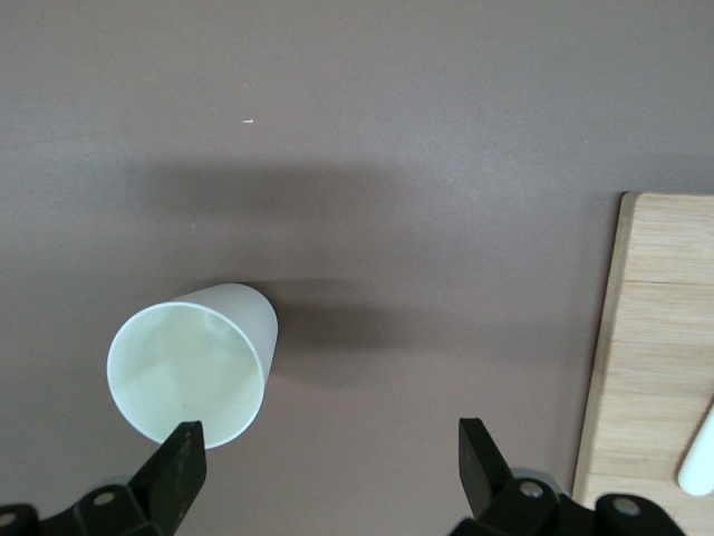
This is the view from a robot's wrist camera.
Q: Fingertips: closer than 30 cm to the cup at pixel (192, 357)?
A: Yes.
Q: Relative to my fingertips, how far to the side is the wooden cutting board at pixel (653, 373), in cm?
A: Right 19.5 cm.
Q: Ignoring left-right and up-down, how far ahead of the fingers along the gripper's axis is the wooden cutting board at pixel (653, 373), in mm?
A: About 100 mm.
